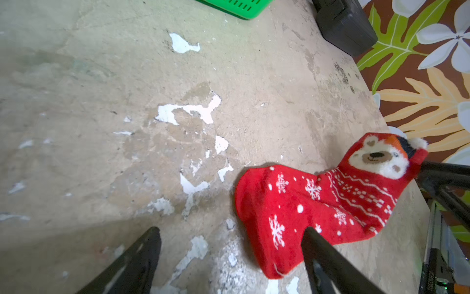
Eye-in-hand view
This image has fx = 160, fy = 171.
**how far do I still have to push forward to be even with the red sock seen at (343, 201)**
The forward distance from the fingertips along the tool axis to the red sock seen at (343, 201) is 0.080 m.

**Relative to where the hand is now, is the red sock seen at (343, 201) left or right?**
With respect to the fingers, the red sock seen at (343, 201) is located on the right.

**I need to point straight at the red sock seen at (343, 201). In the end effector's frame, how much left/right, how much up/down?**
To line the gripper up with the red sock seen at (343, 201) in its own frame, it should move 0.128 m to the right and 0.054 m down.

